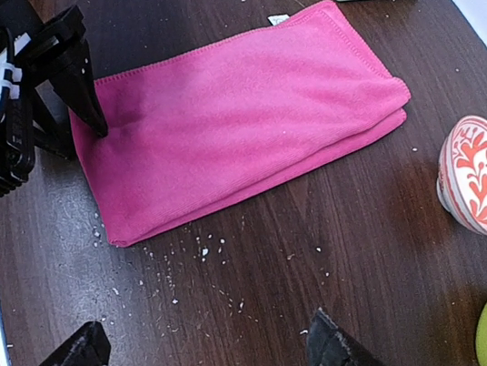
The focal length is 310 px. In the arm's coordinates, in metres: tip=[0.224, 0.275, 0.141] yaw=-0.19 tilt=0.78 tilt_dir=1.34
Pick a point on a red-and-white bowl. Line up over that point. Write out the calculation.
Red-and-white bowl: pixel (463, 185)
Where the gripper would land: (202, 312)
Error right in the picture ≈ 0.206 m
Error up in the picture ≈ 0.074 m
Picture right, in the arm's axes = (cos(yaw), sin(yaw)) = (cos(-0.19), sin(-0.19)) = (0.982, -0.189)
Picture up, in the arm's axes = (-sin(yaw), cos(yaw)) = (0.189, 0.982)
Move = error right · picture right + error up · picture up = 0.206 · (0.982, -0.189) + 0.074 · (0.189, 0.982) = (0.216, 0.034) m
Goal = tip + move = (0.224, 0.275) + (0.216, 0.034) = (0.440, 0.309) m
Length of the move = √(0.216² + 0.034²) = 0.219 m
Lined up already (within 0.02 m)? 0.219 ≥ 0.02, so no
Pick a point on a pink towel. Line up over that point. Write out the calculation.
Pink towel: pixel (221, 122)
Where the gripper would land: (202, 312)
Error right in the picture ≈ 0.016 m
Error up in the picture ≈ 0.149 m
Picture right, in the arm's axes = (cos(yaw), sin(yaw)) = (cos(-0.19), sin(-0.19)) = (0.982, -0.189)
Picture up, in the arm's axes = (-sin(yaw), cos(yaw)) = (0.189, 0.982)
Move = error right · picture right + error up · picture up = 0.016 · (0.982, -0.189) + 0.149 · (0.189, 0.982) = (0.044, 0.143) m
Goal = tip + move = (0.224, 0.275) + (0.044, 0.143) = (0.268, 0.418) m
Length of the move = √(0.044² + 0.143²) = 0.150 m
Lined up already (within 0.02 m)? 0.150 ≥ 0.02, so no
